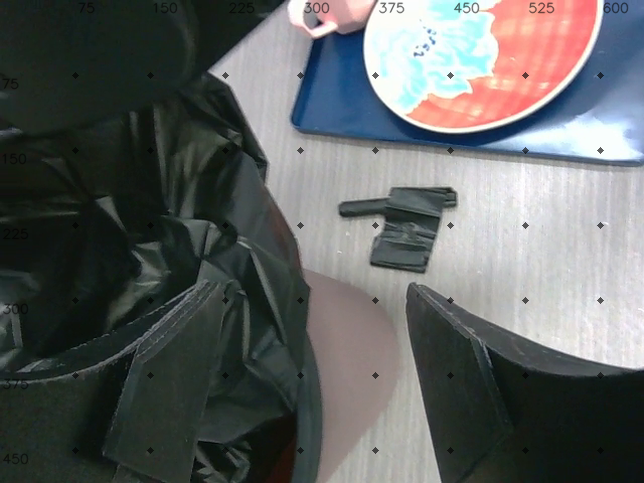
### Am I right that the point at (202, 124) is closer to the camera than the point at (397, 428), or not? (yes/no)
yes

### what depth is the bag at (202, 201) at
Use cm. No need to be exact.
18

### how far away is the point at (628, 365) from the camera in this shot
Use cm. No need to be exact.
32

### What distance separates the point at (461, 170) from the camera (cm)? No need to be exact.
39

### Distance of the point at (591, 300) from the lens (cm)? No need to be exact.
34

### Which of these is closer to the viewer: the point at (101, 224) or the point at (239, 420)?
point at (239, 420)

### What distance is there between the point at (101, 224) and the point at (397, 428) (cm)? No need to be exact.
32

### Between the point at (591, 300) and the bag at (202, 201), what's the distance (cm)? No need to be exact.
33

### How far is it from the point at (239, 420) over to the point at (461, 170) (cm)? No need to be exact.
32

